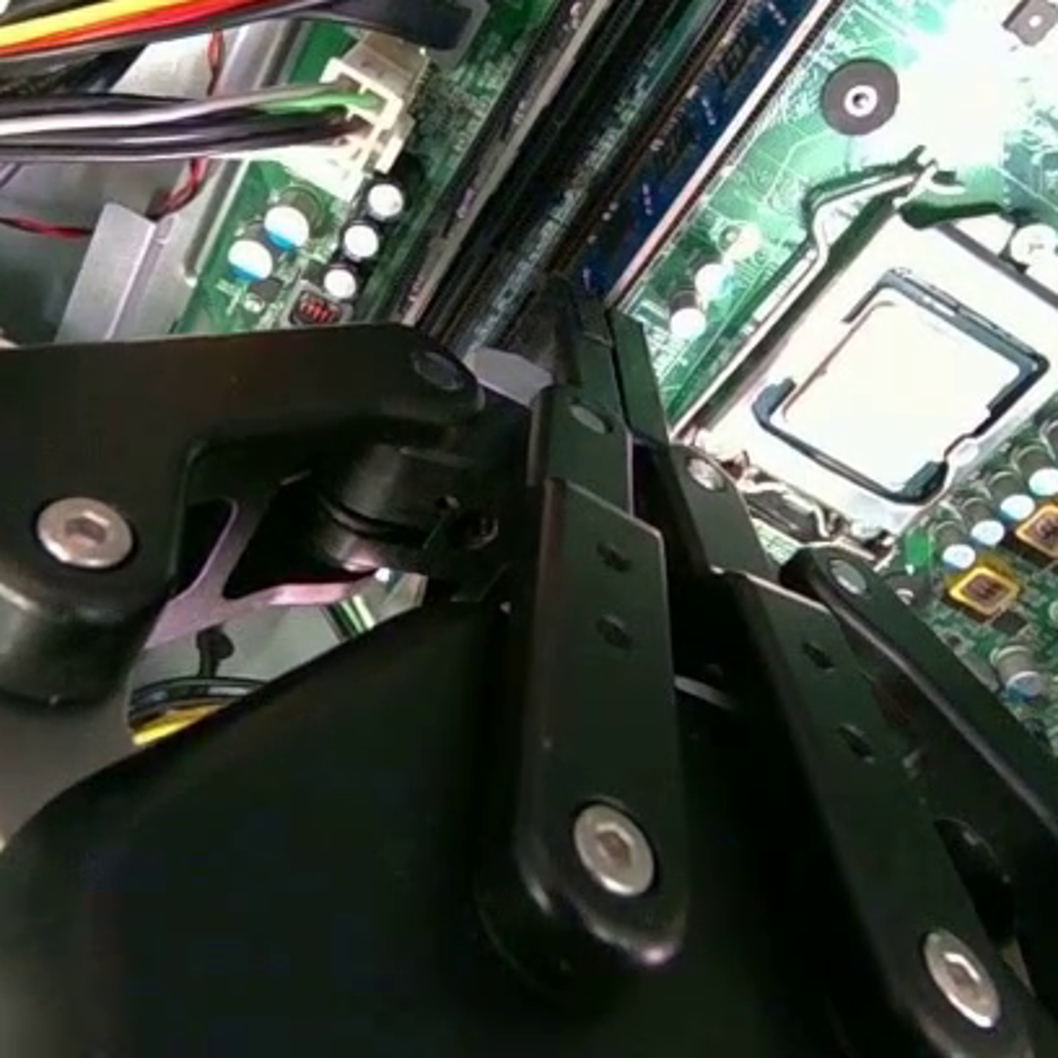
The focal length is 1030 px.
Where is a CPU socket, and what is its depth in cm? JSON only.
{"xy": [921, 346], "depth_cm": 17.8}
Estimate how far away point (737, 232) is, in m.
0.175
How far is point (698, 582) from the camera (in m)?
0.111
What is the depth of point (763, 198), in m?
0.171
